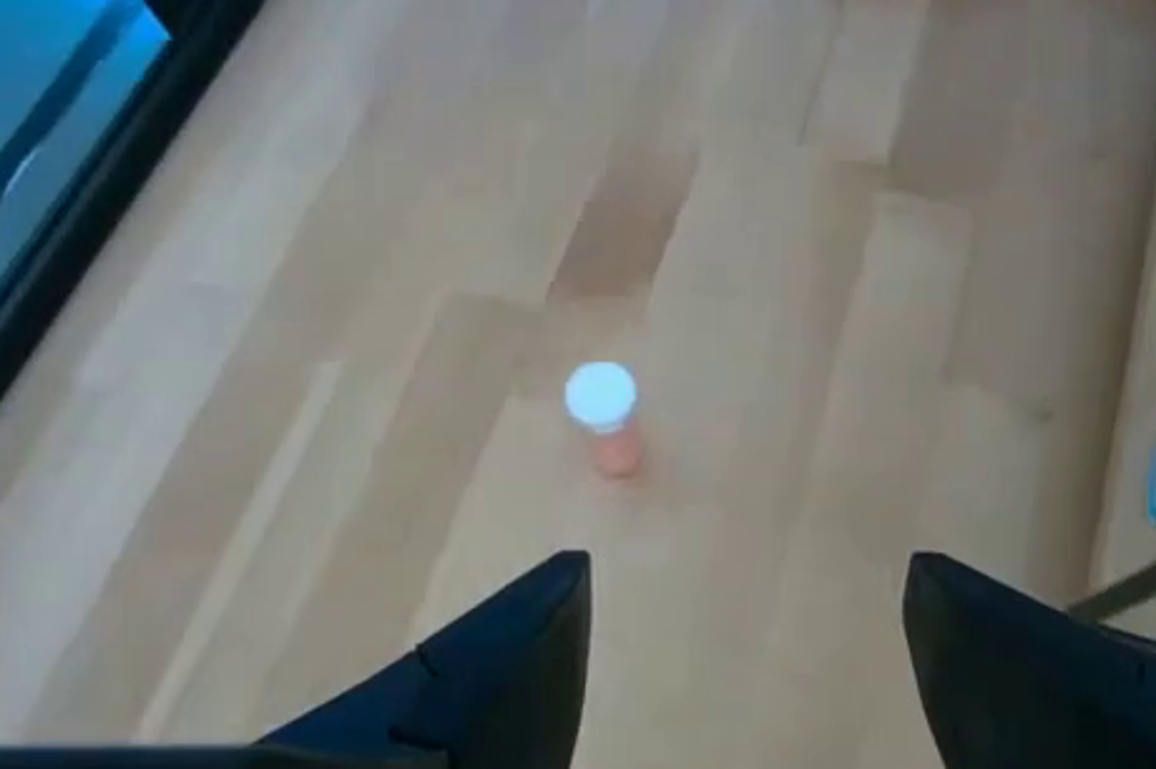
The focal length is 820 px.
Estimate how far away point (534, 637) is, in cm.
8.3
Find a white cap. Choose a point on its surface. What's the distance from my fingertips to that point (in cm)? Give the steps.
Where the fingertips would meet: pixel (748, 602), depth: about 11.0 cm
White cap: pixel (601, 388), depth: about 30.2 cm
Ahead = object depth - fingertip depth = 30.2 - 11.0 = 19.2 cm
Right of the fingertips: about -3.7 cm
Down from the fingertips: about -4.6 cm
Straight-line distance = sqrt(ahead^2 + right^2 + down^2) = sqrt(19.2^2 + (-3.7)^2 + (-4.6)^2) = 20.1 cm
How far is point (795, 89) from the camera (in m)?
0.435
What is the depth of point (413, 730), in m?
0.063
